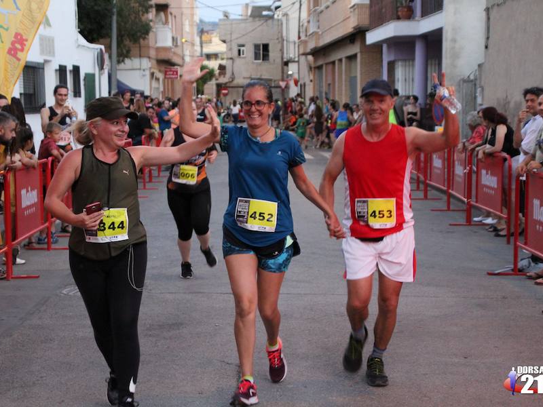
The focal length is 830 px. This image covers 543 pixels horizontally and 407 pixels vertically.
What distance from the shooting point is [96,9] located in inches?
1453

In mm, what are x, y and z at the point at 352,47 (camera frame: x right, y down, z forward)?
(3642, -6997, 37388)

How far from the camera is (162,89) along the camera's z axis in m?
59.8

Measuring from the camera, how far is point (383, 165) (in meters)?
5.26

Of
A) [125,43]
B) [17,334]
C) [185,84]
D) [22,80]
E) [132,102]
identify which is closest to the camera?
[185,84]

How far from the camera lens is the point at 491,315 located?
7.26 m

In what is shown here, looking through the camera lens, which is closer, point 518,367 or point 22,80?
point 518,367

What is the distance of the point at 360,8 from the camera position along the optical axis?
3423 centimetres

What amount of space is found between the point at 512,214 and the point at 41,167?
611cm

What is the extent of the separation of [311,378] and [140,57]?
44.8 metres

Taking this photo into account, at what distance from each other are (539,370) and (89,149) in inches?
131

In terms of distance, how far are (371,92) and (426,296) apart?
10.9 feet

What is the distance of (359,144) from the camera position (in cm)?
533

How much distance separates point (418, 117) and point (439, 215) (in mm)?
9344

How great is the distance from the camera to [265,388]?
532 cm

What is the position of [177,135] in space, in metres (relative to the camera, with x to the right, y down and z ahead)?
(-1.03, -0.75, 9.11)

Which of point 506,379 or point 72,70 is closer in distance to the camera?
point 506,379

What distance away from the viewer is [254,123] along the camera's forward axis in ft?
16.7

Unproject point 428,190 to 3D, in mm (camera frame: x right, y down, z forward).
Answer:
(3354, -268, 17790)

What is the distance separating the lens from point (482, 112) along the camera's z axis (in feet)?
40.0

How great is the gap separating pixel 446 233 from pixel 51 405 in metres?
8.10

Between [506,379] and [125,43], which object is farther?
[125,43]

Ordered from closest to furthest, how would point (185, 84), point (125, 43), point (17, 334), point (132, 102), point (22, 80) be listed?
point (185, 84), point (17, 334), point (22, 80), point (132, 102), point (125, 43)
